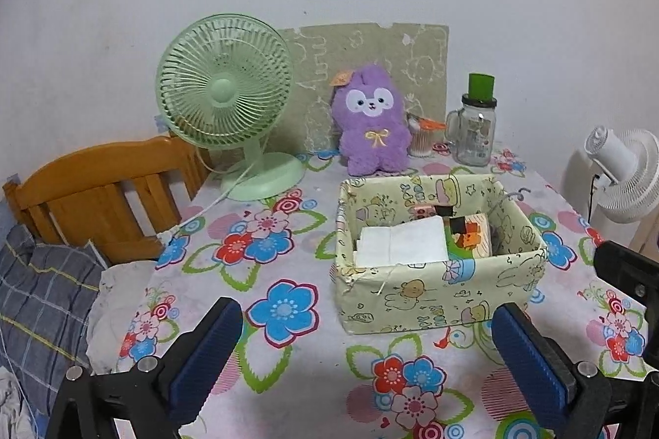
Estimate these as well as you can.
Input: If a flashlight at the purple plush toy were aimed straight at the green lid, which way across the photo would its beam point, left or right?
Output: Right
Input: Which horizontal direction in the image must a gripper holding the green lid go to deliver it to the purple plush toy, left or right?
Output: Left
